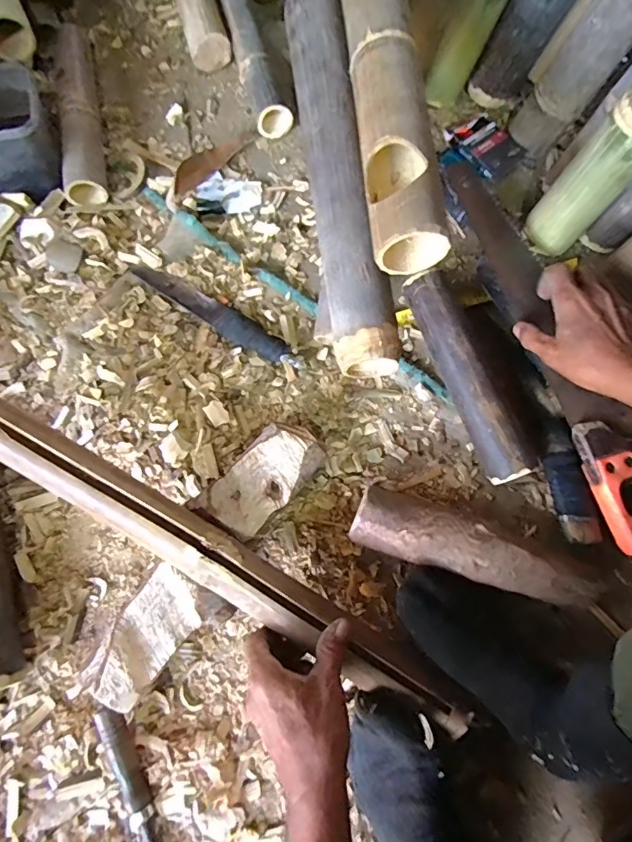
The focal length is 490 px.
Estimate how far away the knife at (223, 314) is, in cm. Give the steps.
Edges: (134, 265), (297, 366)
Real span parallel to the image plane: about 24.8 cm
Apparent span = sqrt((297 - 134)^2 + (366 - 265)^2) = 192 px
Distance from the camera = focal length * real span / apparent span = 490 * 24.8 / 192 = 63.3 cm
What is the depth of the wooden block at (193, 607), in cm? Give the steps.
Edges: (302, 432), (107, 708)
Real span parallel to the image plane: about 36.6 cm
Apparent span = sqrt((302 - 107)^2 + (708 - 432)^2) = 338 px
Distance from the camera = focal length * real span / apparent span = 490 * 36.6 / 338 = 53.1 cm
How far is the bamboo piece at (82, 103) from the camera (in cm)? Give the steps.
Edges: (69, 23), (86, 206)
Real span parallel to the image plane: about 26.3 cm
Apparent span = sqrt((86 - 69)^2 + (206 - 23)^2) = 184 px
Distance from the camera = focal length * real span / apparent span = 490 * 26.3 / 184 = 70.0 cm
